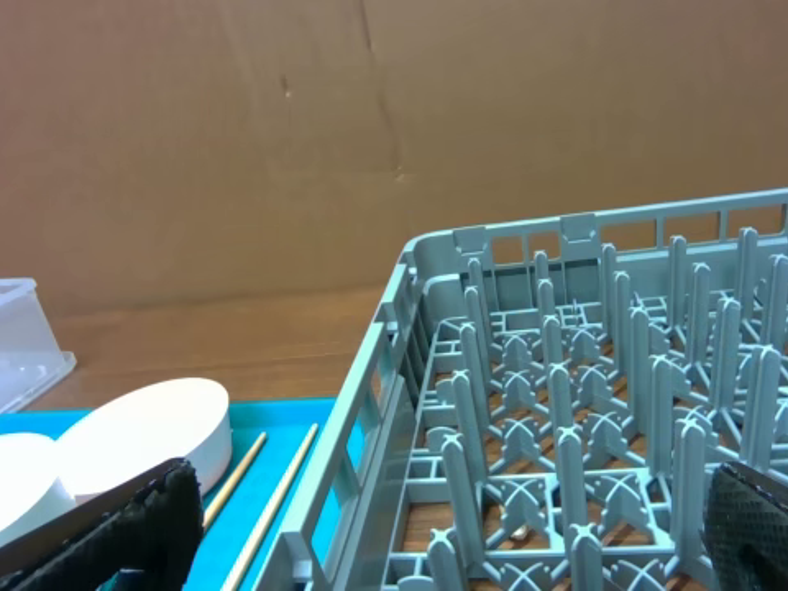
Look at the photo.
Which direction, left or right, do you sweep the chopstick seen at (243, 563) to get it closer to the gripper, as the camera sees it?
right
If you faced the camera, which of your ears, right or left, would be nearer to the chopstick seen at (243, 563)?
right
